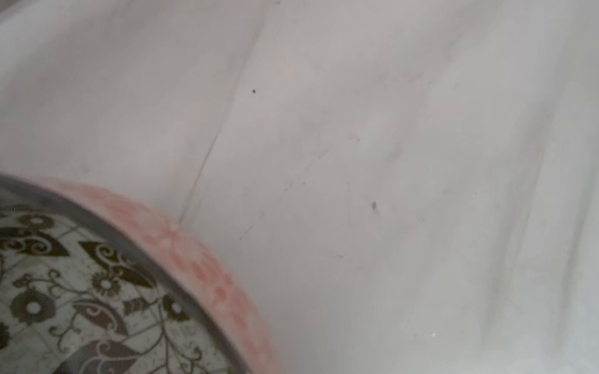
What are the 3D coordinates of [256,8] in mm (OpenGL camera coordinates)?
(-16, 62, -159)

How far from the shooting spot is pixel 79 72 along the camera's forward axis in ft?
0.507

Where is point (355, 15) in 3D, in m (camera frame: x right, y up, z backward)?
(0.020, 0.059, -0.160)

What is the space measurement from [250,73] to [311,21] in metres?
0.029

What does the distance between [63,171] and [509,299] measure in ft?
0.512

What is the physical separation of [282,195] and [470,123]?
70 mm

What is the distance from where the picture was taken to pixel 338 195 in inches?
5.94

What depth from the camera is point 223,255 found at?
5.81 inches

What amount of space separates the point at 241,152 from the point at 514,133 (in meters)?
0.096

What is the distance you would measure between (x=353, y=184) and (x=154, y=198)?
2.69 inches

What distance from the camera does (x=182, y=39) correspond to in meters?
0.157

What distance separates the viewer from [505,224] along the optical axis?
0.495 feet

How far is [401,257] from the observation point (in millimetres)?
149

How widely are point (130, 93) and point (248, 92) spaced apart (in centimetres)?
4.2

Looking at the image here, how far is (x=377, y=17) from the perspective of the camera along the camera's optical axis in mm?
160

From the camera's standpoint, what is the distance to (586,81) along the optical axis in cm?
15.8

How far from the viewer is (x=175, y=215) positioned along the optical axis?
0.489ft

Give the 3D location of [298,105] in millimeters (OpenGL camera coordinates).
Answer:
(-1, 27, -155)
